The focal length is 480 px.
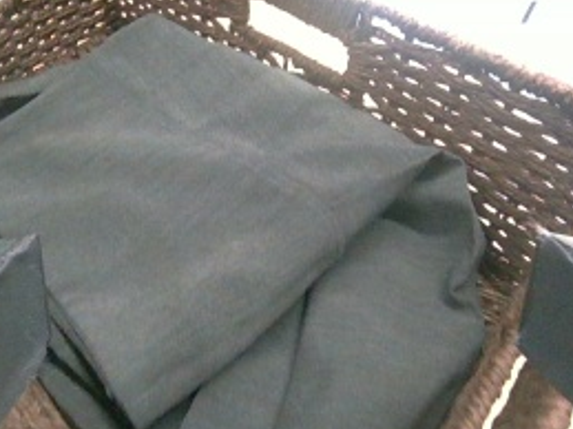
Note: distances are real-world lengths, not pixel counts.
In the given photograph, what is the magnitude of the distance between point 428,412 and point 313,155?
0.437 feet

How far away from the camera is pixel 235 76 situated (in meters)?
0.301

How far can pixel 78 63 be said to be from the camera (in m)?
0.297

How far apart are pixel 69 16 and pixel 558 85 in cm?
33.2

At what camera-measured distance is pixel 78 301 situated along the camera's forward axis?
0.687 ft

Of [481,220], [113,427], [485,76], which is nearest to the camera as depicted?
[113,427]

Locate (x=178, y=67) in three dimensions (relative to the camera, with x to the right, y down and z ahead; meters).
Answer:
(-0.071, -0.095, 0.307)

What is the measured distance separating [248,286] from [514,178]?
15.0 centimetres

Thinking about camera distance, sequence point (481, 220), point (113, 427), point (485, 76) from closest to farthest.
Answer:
point (113, 427)
point (485, 76)
point (481, 220)

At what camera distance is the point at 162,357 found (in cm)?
19.4

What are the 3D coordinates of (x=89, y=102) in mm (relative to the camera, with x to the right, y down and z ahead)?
(-120, -68, 283)

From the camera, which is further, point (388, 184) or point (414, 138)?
point (414, 138)

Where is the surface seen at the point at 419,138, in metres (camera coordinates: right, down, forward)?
(0.075, -0.044, 0.283)

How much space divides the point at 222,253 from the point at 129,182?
0.236 feet

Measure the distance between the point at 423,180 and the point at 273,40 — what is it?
134 mm

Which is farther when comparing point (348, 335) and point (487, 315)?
point (487, 315)

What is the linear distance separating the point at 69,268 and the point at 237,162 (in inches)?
4.01

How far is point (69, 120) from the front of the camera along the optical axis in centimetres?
27.5

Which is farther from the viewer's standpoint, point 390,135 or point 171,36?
point 171,36

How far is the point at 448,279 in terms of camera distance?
0.253 m

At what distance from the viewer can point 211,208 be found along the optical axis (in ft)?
0.795

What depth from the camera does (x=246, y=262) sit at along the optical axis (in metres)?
0.220

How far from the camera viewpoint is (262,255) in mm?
221
